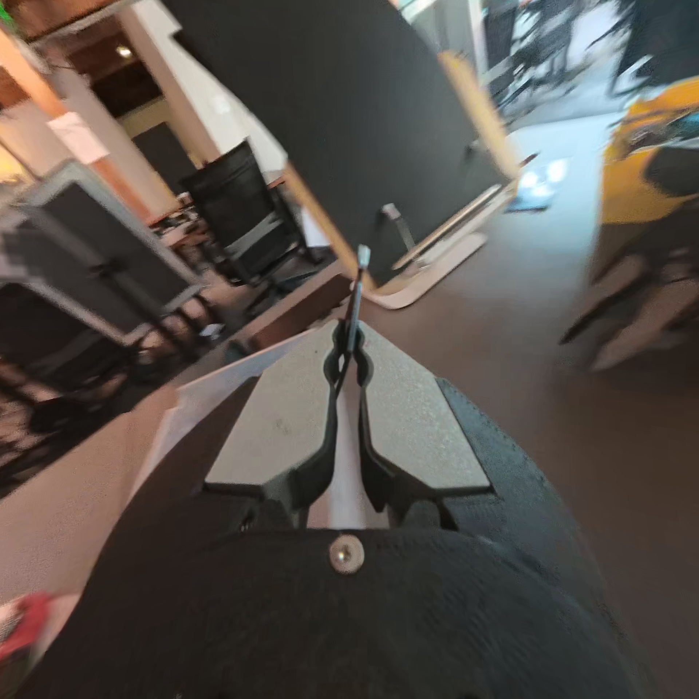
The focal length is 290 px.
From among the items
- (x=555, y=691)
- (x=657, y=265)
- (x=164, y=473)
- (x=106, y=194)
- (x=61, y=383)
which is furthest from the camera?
(x=61, y=383)

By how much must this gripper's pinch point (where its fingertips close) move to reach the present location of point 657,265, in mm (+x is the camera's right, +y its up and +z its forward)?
(276, 61, 110)

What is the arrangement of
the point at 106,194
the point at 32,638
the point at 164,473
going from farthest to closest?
the point at 106,194 > the point at 32,638 > the point at 164,473

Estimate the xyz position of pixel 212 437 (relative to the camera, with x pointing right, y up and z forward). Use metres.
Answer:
(-0.035, -0.022, 0.075)

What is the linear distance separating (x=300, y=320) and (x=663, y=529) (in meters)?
0.539

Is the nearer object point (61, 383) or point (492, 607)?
point (492, 607)

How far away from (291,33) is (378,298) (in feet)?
1.247

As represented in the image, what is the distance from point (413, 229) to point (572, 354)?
9.83 inches

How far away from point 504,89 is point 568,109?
2.702ft

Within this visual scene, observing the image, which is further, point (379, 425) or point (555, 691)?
point (379, 425)

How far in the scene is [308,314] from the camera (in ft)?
1.988

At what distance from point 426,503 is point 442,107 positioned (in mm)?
546

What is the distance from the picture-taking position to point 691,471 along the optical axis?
0.740 ft

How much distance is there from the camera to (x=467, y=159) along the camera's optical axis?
437mm

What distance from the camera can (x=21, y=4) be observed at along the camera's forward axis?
3.816 m

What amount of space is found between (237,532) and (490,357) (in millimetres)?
366

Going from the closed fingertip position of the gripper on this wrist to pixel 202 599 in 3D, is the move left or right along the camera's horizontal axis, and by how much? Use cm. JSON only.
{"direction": "left", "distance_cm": 2.2}

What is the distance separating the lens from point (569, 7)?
2.723 meters

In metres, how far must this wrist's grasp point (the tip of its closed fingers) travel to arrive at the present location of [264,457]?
0.094

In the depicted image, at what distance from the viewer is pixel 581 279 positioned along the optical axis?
390 mm

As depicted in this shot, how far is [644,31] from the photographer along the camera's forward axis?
4.490 ft

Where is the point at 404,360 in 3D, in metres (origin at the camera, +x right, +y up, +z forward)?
(0.020, -0.004, 0.104)

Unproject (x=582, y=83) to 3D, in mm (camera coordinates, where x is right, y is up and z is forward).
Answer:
(2360, 2693, 2973)

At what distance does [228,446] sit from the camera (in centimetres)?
7.3

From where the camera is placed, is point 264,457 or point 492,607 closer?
point 492,607

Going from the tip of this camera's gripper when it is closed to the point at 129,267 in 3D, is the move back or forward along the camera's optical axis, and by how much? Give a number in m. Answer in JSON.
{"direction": "forward", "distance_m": 0.474}

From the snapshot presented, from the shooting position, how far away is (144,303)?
67.4 cm
